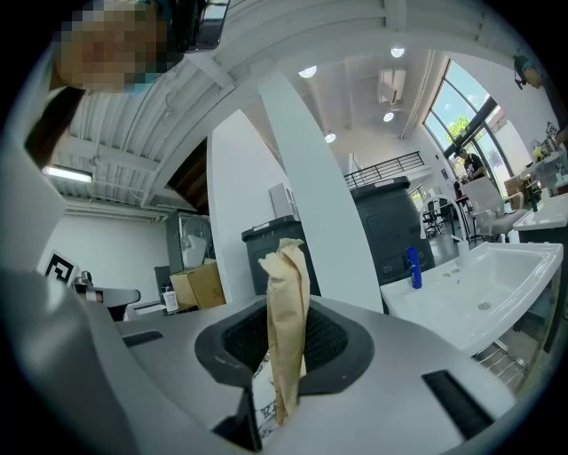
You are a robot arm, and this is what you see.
<question>Depth to point x=269, y=156, please.</question>
<answer>roughly 279.0 cm</answer>
<question>What's the straight distance from point x=398, y=291 over to point x=269, y=156?</question>
<answer>roughly 313.5 cm</answer>
<question>Depth to point x=224, y=164, please.</question>
<answer>roughly 133.6 cm</answer>
<question>Work out how far point x=286, y=156 is from the camera's viewpoint.</question>
<answer>roughly 56.3 cm</answer>
<question>camera to point x=398, y=291 distance pls</question>
<answer>roughly 45.4 cm</answer>
<question>Can you see whether point x=231, y=131 or point x=402, y=272 is farther from the camera?</question>
<answer>point x=231, y=131</answer>
